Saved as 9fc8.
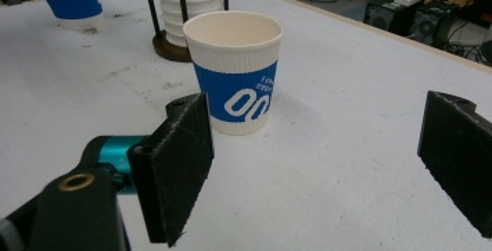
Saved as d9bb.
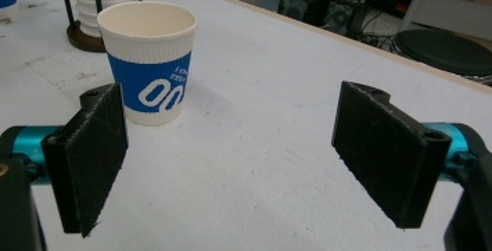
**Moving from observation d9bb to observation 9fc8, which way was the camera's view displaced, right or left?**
left

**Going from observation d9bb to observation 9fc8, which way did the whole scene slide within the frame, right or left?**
right

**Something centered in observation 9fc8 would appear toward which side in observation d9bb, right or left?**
left

